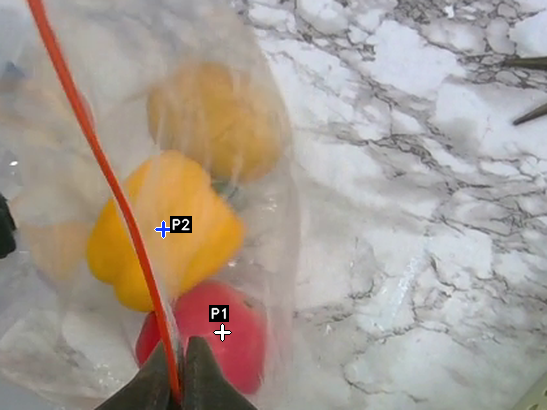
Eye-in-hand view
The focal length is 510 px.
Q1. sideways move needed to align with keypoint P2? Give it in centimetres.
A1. 1.5 to the left

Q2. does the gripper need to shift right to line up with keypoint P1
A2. Yes

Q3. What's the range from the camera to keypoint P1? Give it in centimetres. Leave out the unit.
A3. 26.5

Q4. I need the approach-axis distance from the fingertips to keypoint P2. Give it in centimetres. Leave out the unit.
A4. 11.6

